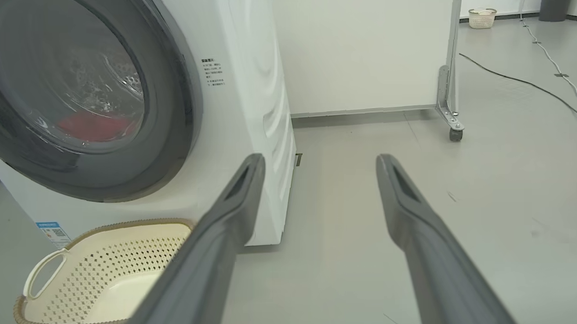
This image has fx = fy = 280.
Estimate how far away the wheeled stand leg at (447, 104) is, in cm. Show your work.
True size ≈ 27.1 cm
Edges: (440, 68), (454, 140)
Apparent size = sqrt((454 - 440)^2 + (140 - 68)^2) = 73 px
Distance = focal length * true size / apparent size = 280 * 27.1 / 73 = 103.9 cm
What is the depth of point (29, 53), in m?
0.512
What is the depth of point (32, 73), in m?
0.523
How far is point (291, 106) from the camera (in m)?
1.115
